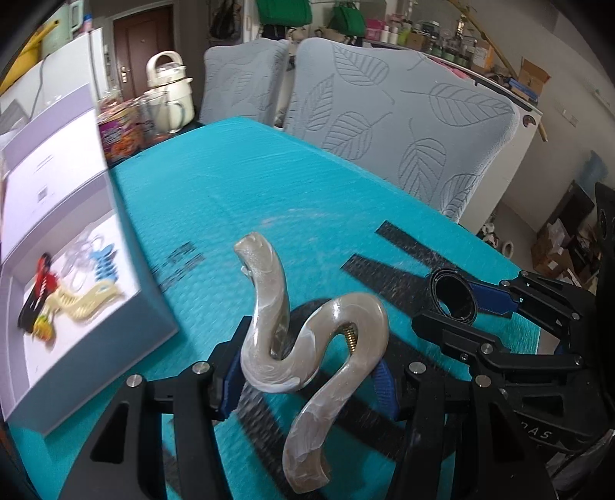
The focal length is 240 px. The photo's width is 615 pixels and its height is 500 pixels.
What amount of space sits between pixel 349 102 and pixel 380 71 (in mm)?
95

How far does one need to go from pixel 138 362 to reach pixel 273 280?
137 millimetres

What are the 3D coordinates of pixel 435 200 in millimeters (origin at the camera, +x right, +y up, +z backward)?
(219, 102, -347)

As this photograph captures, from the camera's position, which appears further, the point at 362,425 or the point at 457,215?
the point at 457,215

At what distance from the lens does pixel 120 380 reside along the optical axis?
122mm

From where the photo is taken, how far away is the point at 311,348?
3.46 inches

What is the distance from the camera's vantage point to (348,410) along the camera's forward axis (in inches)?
5.15

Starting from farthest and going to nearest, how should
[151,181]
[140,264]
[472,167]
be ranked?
[472,167]
[151,181]
[140,264]

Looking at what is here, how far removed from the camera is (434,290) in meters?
0.12

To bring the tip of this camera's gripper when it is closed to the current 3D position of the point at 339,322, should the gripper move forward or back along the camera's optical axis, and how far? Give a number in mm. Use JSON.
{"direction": "back", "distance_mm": 40}

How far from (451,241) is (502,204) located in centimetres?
221.2

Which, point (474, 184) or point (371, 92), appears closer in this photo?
point (474, 184)

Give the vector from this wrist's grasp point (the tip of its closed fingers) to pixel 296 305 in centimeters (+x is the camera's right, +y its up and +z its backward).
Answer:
(-0.7, 0.0, -4.7)

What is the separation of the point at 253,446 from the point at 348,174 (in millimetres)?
296

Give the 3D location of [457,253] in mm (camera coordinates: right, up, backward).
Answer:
(162, 8, -215)

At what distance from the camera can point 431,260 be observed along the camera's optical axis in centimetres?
21.2

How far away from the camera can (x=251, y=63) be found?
52.2 cm

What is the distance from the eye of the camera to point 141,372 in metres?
0.13

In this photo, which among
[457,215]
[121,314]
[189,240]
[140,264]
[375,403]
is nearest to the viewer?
[121,314]

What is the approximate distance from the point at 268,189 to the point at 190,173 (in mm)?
120

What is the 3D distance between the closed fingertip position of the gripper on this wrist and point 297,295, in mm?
53

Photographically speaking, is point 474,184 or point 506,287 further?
point 474,184

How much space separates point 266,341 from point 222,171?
259 millimetres

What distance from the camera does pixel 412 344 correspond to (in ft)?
0.53

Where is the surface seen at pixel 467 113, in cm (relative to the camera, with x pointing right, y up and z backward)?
(26.2, 23.8, -25.8)

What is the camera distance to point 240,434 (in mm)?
116

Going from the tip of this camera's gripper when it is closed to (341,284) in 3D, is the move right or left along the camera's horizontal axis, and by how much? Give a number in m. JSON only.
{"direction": "right", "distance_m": 0.029}
